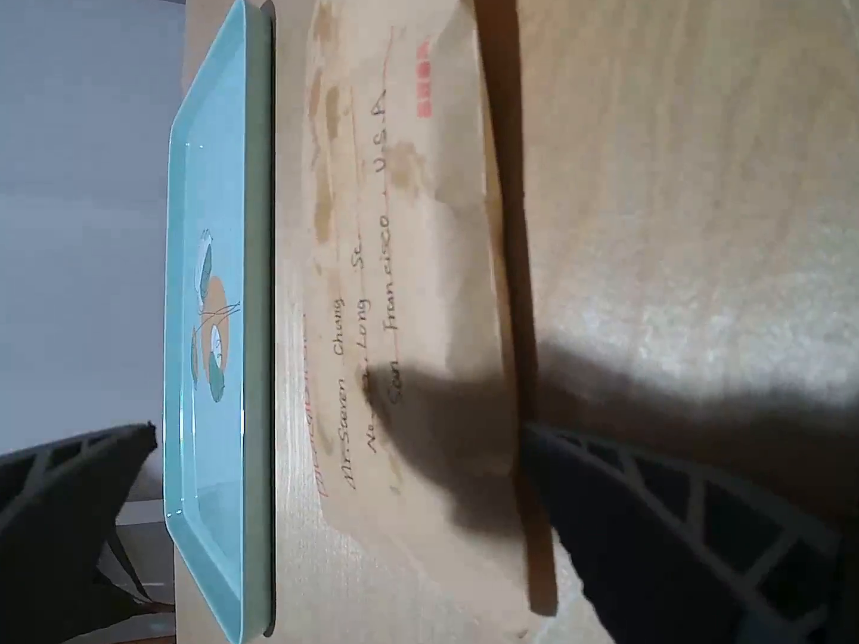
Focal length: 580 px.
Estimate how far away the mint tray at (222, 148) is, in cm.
33.9
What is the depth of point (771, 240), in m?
0.080
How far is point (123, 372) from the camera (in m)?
1.496
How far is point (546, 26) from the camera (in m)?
0.123
